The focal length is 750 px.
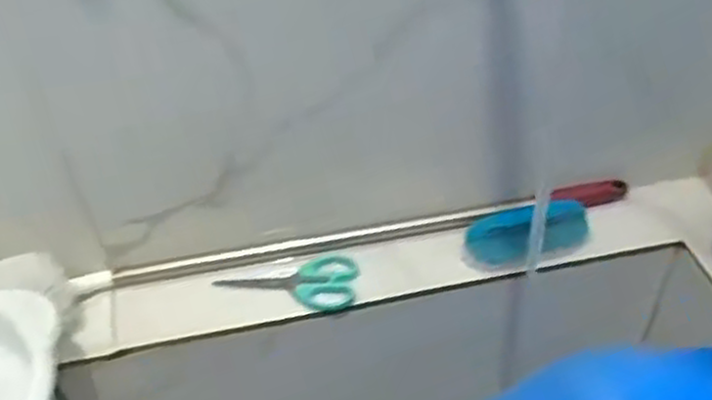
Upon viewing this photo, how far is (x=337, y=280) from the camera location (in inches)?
27.19

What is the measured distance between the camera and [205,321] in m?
0.69

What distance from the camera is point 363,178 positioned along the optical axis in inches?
27.79

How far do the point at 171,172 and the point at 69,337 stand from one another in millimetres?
159

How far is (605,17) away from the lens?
77.8cm

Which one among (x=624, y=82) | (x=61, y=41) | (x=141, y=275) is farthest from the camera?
(x=624, y=82)

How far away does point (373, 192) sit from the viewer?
71.0 cm

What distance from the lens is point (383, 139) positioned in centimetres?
68.8

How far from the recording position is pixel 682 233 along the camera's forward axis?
0.71m

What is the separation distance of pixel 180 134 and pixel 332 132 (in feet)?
0.41

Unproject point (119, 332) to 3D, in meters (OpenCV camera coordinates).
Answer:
(-0.193, 0.113, 0.675)

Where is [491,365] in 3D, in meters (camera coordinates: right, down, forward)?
(0.154, 0.186, 0.825)

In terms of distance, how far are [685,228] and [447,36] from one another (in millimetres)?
308

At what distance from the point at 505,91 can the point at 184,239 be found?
0.31 m

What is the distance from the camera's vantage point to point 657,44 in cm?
74.7

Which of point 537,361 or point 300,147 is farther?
point 537,361

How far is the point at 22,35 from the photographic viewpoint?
58.0cm

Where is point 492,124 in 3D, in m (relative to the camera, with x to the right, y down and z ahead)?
(0.121, -0.065, 0.655)

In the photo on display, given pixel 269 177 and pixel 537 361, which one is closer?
pixel 269 177

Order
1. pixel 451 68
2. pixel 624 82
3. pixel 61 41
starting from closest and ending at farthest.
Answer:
pixel 61 41
pixel 451 68
pixel 624 82

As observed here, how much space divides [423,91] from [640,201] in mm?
263

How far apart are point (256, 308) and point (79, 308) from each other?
0.14m

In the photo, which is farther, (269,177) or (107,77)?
(269,177)
